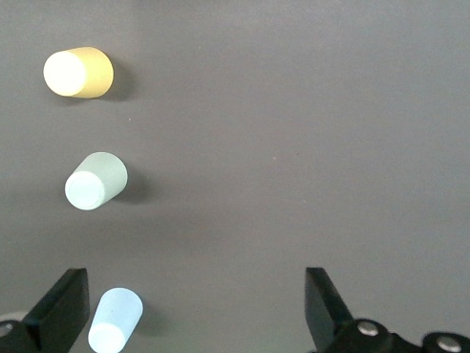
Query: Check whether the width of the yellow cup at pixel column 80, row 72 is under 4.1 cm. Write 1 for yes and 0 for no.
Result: 0
